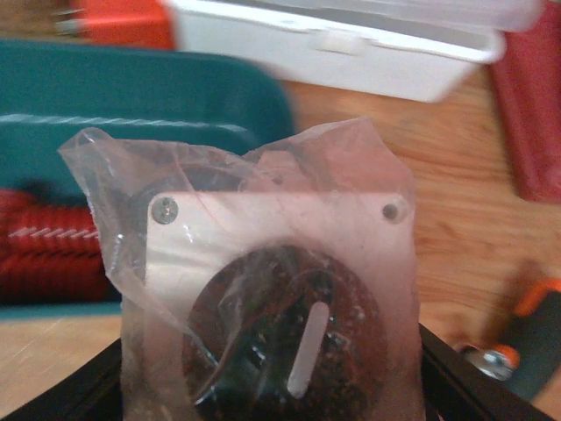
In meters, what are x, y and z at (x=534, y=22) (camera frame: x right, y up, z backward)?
(0.256, 0.186, -0.337)

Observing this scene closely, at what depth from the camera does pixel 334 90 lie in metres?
0.318

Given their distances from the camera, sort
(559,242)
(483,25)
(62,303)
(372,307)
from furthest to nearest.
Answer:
(559,242), (483,25), (62,303), (372,307)

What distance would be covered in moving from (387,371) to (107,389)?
55 mm

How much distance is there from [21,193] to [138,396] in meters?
0.217

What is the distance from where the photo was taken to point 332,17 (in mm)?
240

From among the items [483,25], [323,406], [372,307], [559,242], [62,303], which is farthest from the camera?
[559,242]

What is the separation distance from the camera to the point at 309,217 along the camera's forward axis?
7.6 cm

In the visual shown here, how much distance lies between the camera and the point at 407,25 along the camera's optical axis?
24.9 centimetres

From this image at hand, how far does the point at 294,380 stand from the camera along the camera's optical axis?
0.062 metres

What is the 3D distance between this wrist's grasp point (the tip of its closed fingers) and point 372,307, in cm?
3.3

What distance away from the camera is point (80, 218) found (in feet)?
0.689

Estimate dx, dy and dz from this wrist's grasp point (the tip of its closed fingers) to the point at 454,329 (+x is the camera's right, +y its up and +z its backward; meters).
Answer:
(0.133, -0.058, -0.160)

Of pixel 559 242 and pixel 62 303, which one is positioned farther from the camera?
pixel 559 242

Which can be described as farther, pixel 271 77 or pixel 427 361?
pixel 271 77

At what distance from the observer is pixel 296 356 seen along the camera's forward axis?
63 millimetres

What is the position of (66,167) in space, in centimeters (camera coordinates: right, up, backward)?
(-15.3, 3.0, -24.4)

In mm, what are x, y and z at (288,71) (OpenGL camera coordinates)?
(10, 118, -292)

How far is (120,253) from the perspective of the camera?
0.246 feet

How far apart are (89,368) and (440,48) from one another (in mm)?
296

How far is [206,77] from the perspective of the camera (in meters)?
0.231

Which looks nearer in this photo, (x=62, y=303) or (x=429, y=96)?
(x=62, y=303)

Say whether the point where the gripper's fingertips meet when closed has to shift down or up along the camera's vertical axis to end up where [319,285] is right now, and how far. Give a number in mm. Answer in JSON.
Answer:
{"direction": "up", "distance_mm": 17}

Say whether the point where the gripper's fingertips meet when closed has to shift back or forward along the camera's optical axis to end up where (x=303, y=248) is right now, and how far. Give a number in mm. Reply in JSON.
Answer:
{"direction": "back", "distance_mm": 21}

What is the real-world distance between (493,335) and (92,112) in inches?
13.65

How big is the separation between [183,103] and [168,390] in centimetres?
22.1

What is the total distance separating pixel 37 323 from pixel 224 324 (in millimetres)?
205
